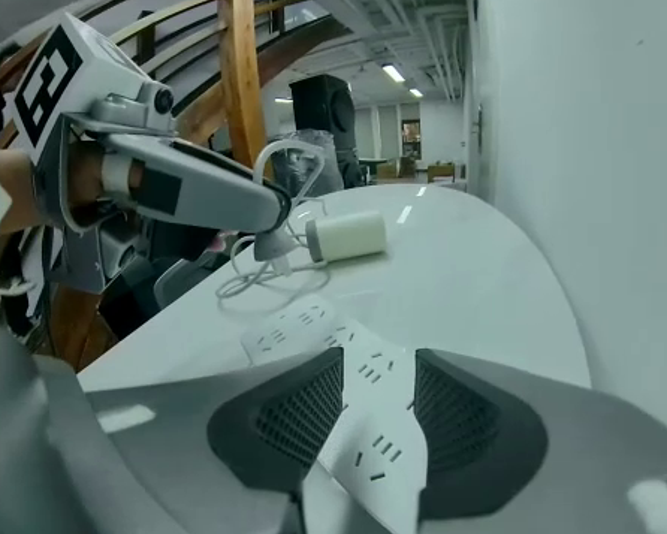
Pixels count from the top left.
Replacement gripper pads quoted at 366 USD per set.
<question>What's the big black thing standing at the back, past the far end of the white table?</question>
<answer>It looks like a large black loudspeaker.</answer>
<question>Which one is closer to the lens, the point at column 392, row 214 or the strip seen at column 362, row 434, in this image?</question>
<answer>strip seen at column 362, row 434</answer>
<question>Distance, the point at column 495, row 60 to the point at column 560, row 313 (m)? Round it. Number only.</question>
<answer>0.8</answer>
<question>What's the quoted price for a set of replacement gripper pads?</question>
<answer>The pads are quoted at 366 USD per set.</answer>
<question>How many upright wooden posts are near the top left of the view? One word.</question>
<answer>One</answer>
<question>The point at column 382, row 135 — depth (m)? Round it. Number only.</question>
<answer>3.7</answer>
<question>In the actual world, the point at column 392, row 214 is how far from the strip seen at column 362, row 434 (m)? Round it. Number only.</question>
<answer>0.5</answer>
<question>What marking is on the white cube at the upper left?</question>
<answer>It has a black and white square fiducial-style tag on it.</answer>
